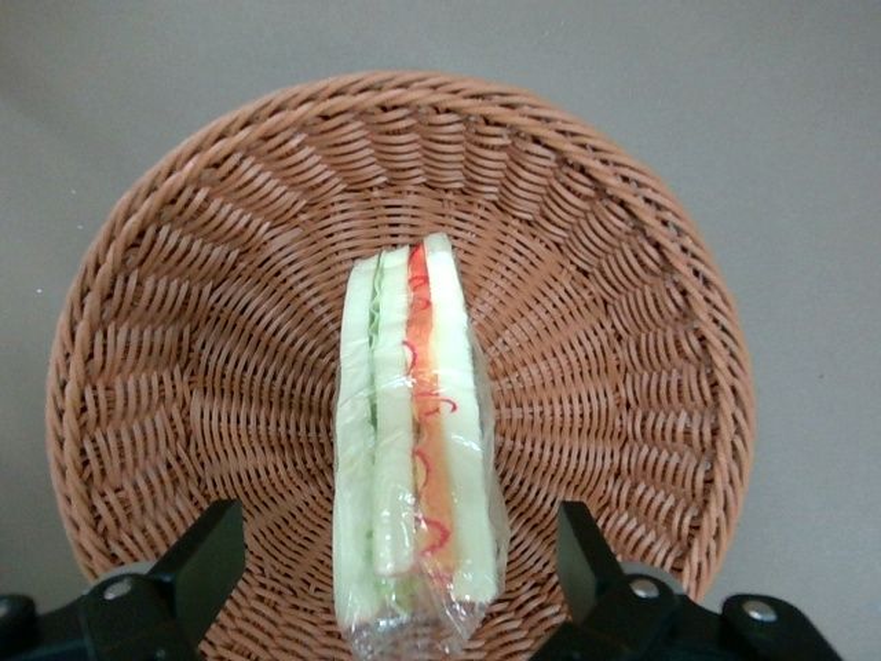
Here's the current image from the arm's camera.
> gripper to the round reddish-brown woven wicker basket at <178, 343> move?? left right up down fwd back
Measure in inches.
4.6 in to the left; 1.3 in up; 4.0 in forward
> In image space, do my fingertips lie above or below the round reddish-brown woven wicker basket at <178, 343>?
below
